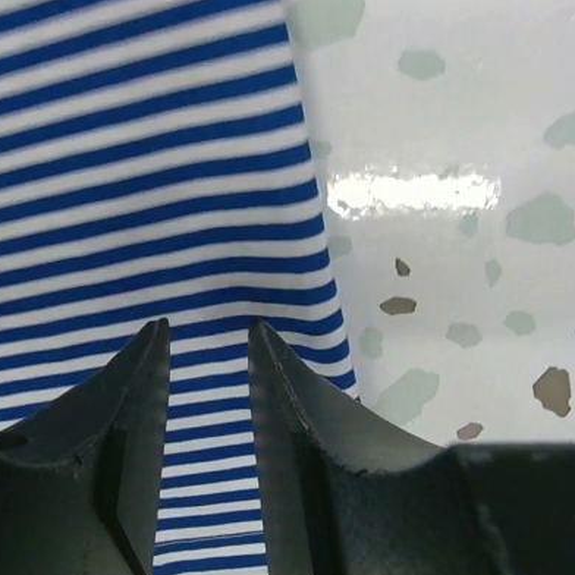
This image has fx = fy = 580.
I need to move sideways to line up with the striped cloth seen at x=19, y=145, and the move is 52 millimeters to the left.
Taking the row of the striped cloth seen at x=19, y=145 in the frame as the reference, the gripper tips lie below it.
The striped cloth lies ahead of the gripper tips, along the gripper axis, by 46 millimeters.
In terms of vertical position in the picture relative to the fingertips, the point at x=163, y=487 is further down.
